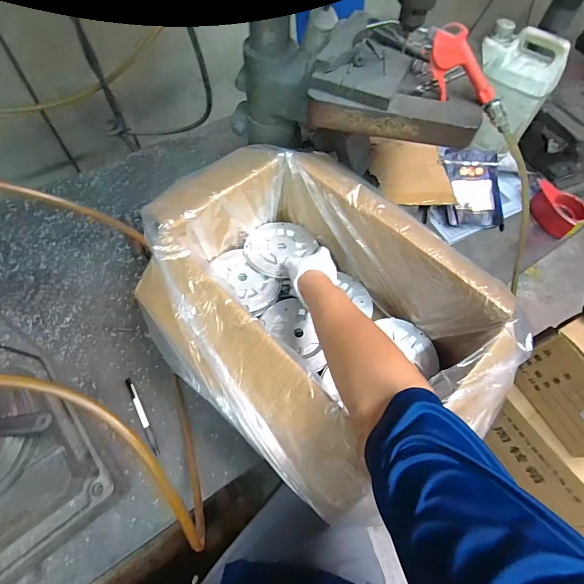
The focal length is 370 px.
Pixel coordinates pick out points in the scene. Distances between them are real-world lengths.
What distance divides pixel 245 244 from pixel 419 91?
14.87 inches

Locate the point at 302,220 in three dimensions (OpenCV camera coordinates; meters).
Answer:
(0.020, -0.137, 0.709)

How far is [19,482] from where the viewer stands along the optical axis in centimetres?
49.7

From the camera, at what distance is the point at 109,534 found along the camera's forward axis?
1.751 ft

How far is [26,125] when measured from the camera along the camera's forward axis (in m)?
0.88

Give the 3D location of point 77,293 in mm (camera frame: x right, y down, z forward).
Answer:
(-424, 3, 727)

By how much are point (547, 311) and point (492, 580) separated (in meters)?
1.63

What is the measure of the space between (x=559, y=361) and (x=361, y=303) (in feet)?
1.46

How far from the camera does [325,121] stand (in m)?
0.59

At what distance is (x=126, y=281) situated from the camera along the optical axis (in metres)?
0.74

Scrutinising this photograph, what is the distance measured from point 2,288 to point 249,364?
0.58m

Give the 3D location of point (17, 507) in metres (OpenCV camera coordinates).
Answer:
(-0.362, 0.284, 0.485)

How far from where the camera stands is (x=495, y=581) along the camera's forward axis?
7.30 inches

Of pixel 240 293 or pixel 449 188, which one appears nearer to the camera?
pixel 240 293

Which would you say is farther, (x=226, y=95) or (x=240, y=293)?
(x=226, y=95)

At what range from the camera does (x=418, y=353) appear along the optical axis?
24.25 inches

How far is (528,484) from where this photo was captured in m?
0.97

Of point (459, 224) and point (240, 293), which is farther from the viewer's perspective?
point (459, 224)

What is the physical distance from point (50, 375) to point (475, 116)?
2.571ft

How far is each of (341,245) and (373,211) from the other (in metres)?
0.10

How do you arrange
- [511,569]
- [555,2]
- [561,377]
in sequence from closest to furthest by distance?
[511,569]
[561,377]
[555,2]

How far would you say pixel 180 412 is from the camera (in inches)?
24.29

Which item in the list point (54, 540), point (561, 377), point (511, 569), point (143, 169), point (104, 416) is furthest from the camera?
point (143, 169)
